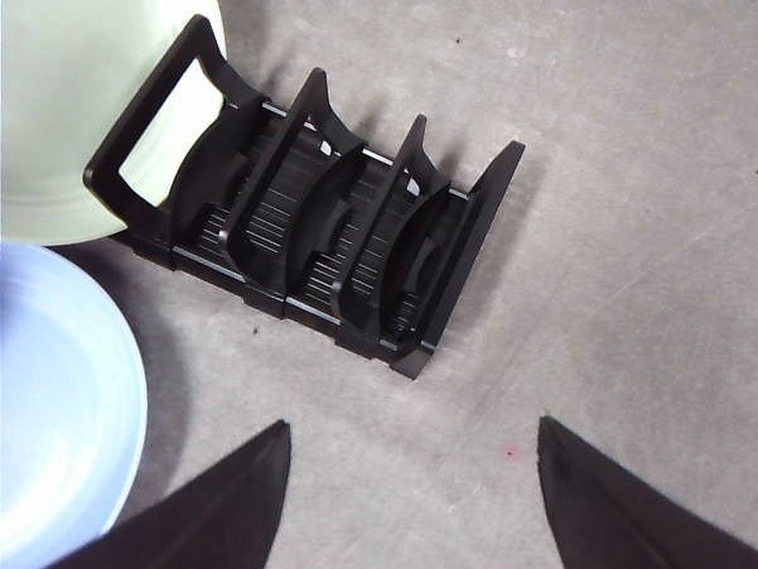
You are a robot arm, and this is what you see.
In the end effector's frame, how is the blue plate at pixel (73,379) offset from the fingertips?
7.1 in to the left, 3.0 in down, 6.4 in forward

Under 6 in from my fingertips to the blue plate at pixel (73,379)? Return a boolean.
False

